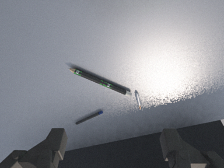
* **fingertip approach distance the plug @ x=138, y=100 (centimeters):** 19.6
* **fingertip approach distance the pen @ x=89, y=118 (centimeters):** 20.1
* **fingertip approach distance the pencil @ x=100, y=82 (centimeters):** 19.7
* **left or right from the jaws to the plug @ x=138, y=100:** right
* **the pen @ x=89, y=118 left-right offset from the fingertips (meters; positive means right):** -0.063
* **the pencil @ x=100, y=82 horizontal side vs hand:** left
